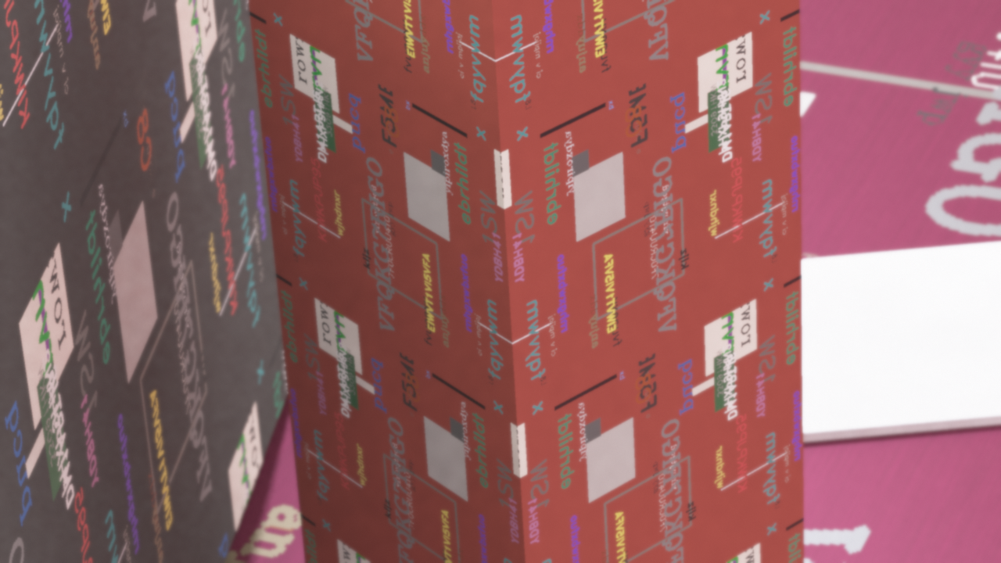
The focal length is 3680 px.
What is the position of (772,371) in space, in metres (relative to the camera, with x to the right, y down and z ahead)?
(0.050, 0.017, 0.681)

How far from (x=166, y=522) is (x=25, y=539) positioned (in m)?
0.10

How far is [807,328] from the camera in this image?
851 millimetres

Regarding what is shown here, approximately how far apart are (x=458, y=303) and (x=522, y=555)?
0.05 metres

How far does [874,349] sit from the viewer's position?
2.762ft

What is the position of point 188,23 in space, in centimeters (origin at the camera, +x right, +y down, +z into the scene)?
(-6.3, -5.2, 73.8)

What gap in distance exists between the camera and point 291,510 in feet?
2.64

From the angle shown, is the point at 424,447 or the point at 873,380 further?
the point at 873,380

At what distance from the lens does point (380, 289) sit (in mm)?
657

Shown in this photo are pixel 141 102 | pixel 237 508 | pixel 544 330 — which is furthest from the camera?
pixel 237 508

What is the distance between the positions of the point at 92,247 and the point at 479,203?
91mm

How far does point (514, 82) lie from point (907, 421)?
23.9cm

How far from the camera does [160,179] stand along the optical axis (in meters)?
0.72

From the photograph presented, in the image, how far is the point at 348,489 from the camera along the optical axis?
0.70m

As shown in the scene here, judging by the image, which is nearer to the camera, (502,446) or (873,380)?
(502,446)

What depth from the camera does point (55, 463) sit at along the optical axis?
660mm

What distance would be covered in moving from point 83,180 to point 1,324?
2.06 inches

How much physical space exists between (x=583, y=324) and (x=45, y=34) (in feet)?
0.35

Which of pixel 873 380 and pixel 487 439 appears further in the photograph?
pixel 873 380

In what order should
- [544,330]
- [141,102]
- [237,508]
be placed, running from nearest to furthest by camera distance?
[544,330]
[141,102]
[237,508]

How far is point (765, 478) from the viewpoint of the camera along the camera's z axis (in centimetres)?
69.2

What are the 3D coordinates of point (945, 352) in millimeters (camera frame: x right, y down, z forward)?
(101, 16, 839)

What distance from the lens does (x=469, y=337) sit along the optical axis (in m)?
0.64
